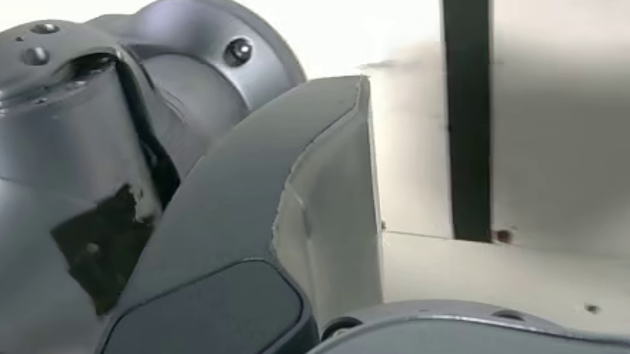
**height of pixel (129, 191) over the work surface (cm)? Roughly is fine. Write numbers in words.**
ten centimetres

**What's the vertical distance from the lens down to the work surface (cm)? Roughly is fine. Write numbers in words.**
twenty-two centimetres

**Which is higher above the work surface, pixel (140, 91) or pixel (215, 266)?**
pixel (215, 266)

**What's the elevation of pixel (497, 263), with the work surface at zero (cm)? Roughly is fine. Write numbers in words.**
zero centimetres

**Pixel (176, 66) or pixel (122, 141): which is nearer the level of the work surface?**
pixel (176, 66)

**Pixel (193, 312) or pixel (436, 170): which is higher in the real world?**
pixel (193, 312)

